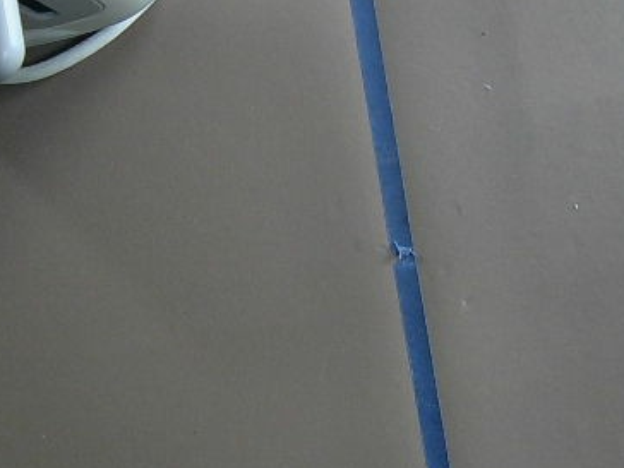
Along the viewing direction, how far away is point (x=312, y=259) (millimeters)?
345 millimeters

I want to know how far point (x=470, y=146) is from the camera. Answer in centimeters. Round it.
34 centimeters

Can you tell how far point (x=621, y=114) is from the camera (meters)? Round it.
0.34 meters

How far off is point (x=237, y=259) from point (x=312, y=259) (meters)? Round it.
0.03 meters

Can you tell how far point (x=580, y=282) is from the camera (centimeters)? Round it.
34 centimeters

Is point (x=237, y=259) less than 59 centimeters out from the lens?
yes

